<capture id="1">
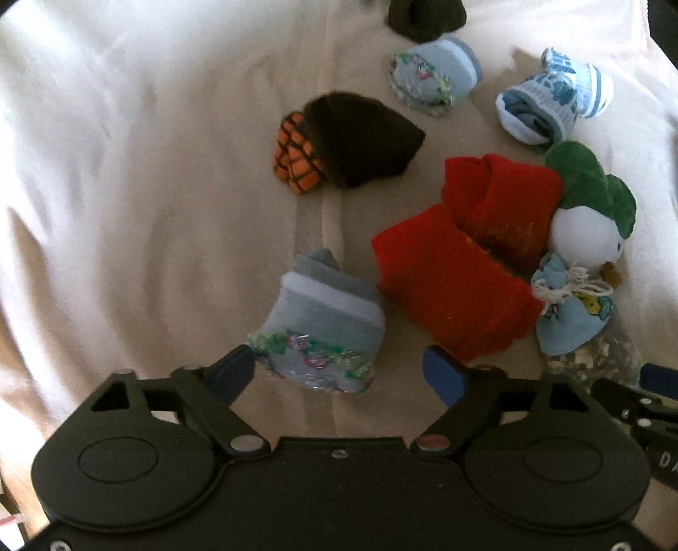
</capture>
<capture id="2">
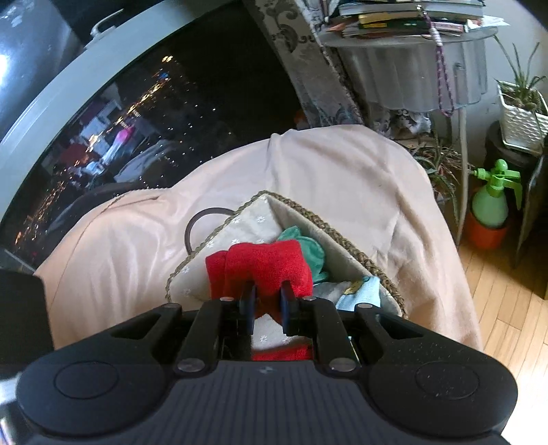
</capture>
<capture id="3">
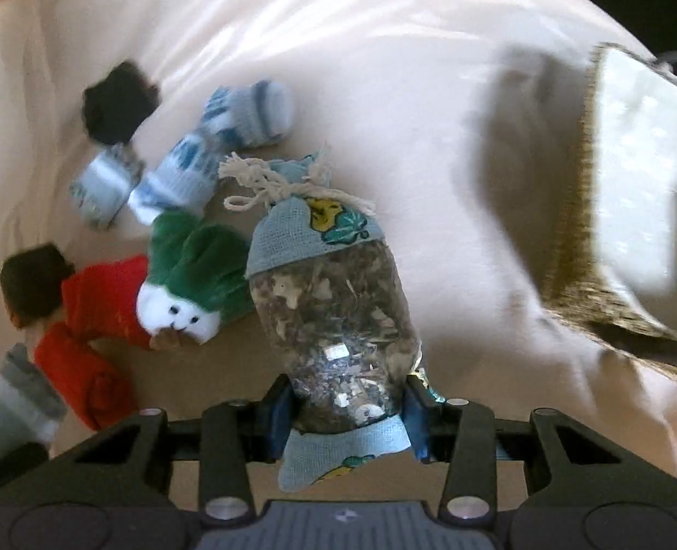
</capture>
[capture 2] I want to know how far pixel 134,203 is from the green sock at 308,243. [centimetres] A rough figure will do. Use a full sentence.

From pixel 134,203 to the green sock at 308,243 it is 45 cm.

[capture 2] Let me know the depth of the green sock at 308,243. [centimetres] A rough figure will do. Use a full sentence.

The green sock at 308,243 lies at roughly 25 cm from the camera.

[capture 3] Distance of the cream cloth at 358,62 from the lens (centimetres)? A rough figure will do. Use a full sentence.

The depth at the cream cloth at 358,62 is 35 cm.

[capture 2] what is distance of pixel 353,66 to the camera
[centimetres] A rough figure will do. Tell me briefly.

Pixel 353,66 appears at a camera distance of 39 cm.

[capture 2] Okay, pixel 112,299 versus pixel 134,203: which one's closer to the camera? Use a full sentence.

Of pixel 112,299 and pixel 134,203, nearest the camera position is pixel 112,299.

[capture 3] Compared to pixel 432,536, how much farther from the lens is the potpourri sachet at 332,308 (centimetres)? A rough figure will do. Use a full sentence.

Behind pixel 432,536, at a greater camera distance, sits the potpourri sachet at 332,308, by 7 cm.

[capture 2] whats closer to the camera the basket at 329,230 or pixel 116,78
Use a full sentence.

Between the basket at 329,230 and pixel 116,78, the one that comes first in depth is the basket at 329,230.

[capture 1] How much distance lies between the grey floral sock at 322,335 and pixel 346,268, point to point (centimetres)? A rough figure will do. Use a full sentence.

As the crow flies, the grey floral sock at 322,335 to pixel 346,268 is 5 cm.

